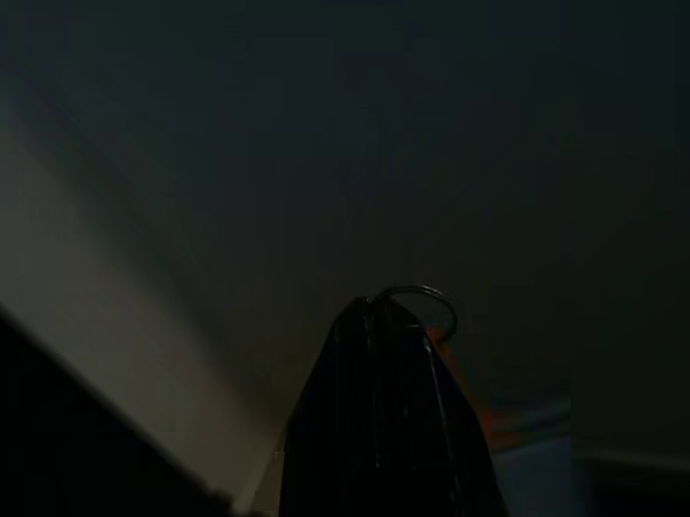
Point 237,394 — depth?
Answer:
Depth: 867 mm.
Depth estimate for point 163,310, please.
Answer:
It's 781 mm away.
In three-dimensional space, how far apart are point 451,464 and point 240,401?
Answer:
They're about 856 mm apart.
